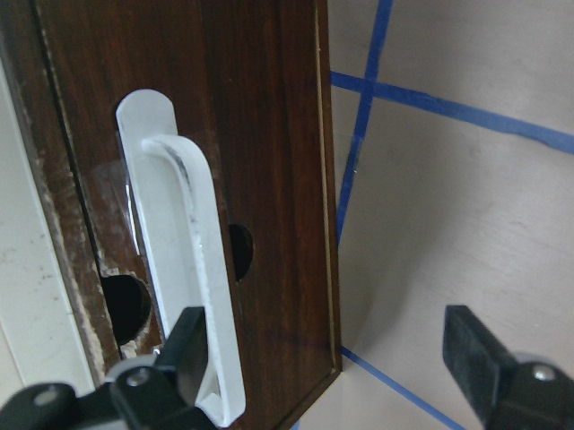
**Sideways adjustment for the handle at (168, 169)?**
7.2 cm left

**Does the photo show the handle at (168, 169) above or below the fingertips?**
Above

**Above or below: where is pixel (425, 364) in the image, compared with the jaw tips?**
Below

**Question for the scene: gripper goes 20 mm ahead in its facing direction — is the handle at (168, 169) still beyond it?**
Yes

